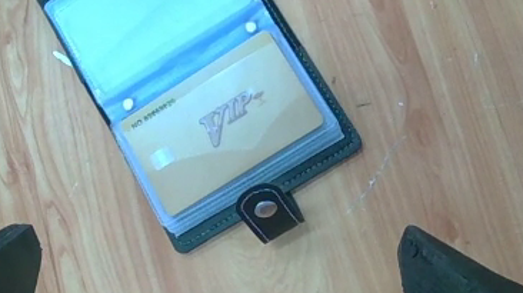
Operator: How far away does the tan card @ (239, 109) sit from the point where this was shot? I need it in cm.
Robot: ~28.9 cm
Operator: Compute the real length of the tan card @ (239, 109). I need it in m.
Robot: ~0.085 m
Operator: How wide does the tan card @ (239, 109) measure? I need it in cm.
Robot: ~5.3 cm
